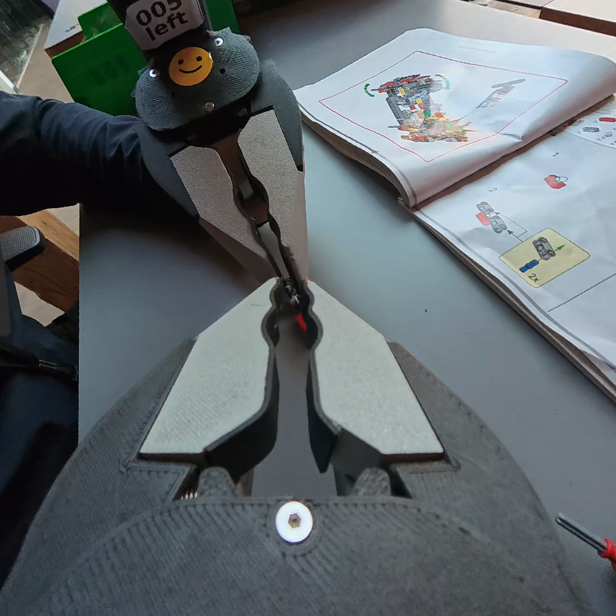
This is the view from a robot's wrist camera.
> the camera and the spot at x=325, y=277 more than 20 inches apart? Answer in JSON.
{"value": false}
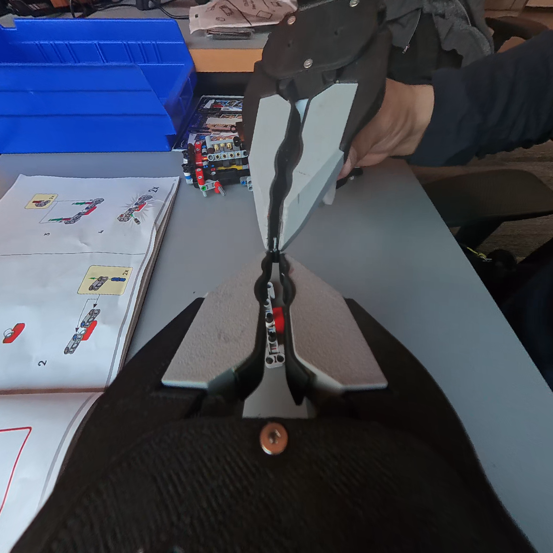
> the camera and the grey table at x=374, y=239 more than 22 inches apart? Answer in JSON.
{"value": false}
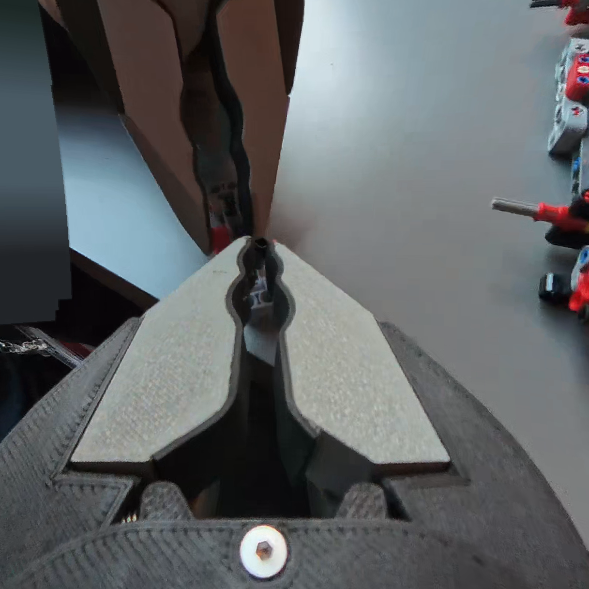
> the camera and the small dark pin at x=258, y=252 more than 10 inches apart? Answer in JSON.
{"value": false}
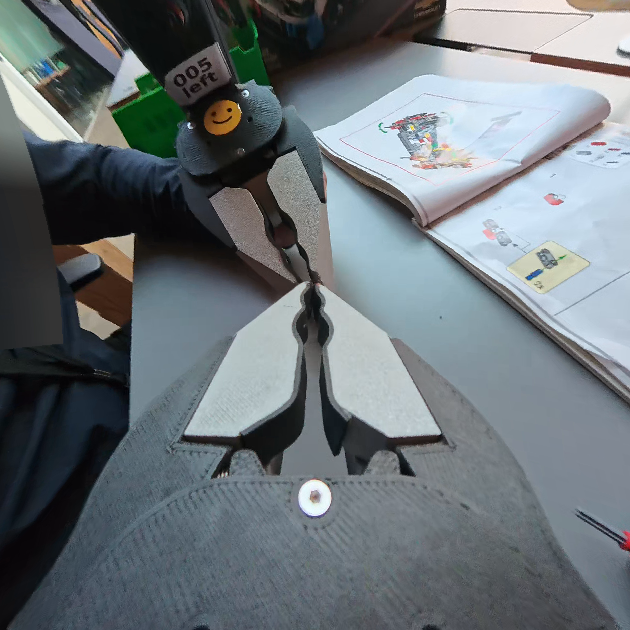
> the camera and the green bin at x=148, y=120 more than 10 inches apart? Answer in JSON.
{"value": true}
